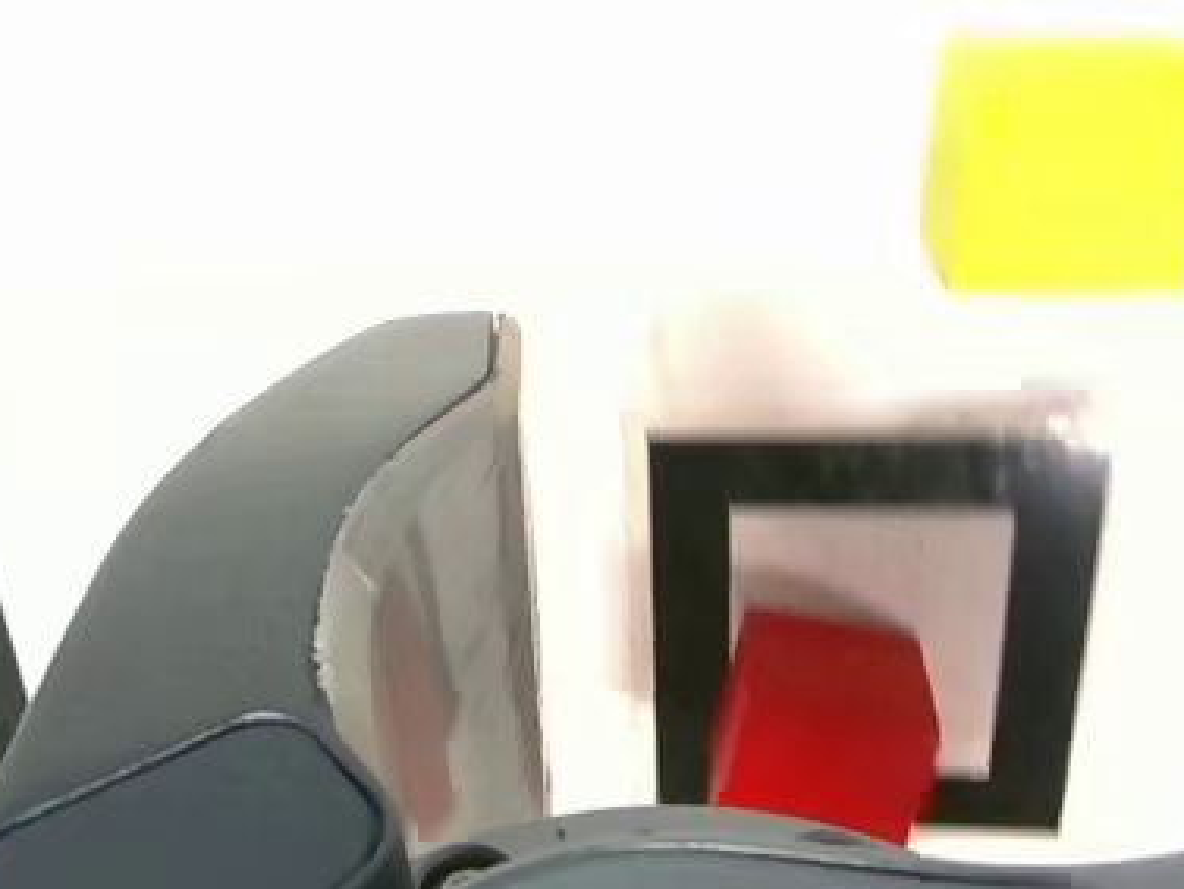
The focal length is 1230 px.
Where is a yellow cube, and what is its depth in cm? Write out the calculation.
Pixel: (1072, 174)
Opposite edges: (1081, 42), (1081, 290)
Apparent span = 290 - 42 = 248 px
Physical span ≈ 4.0 cm
Depth = focal length * physical span / apparent span = 1230 * 4.0 / 248 = 19.8 cm
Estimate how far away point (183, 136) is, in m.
0.262
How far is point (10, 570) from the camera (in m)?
0.315
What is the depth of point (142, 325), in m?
0.281
